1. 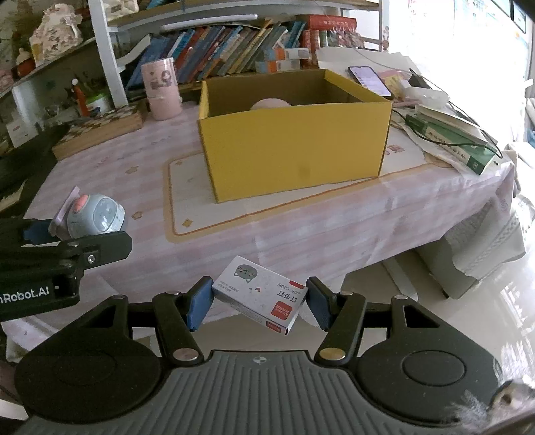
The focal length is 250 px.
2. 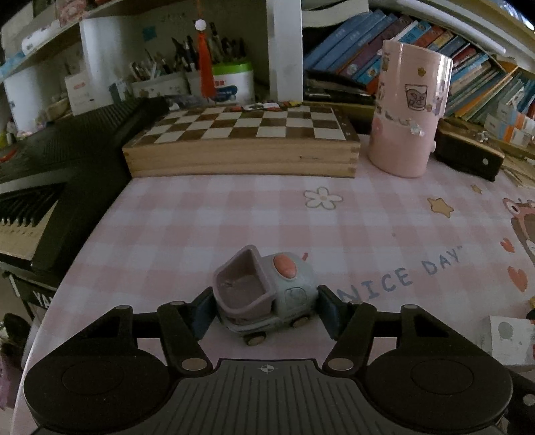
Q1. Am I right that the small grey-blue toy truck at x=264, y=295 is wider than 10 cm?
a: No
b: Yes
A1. a: No

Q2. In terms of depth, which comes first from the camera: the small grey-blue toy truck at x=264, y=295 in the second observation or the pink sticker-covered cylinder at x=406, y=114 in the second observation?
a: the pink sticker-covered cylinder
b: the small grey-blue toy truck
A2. b: the small grey-blue toy truck

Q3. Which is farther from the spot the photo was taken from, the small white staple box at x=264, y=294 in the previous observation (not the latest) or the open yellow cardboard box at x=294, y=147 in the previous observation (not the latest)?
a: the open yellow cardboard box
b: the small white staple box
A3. a: the open yellow cardboard box

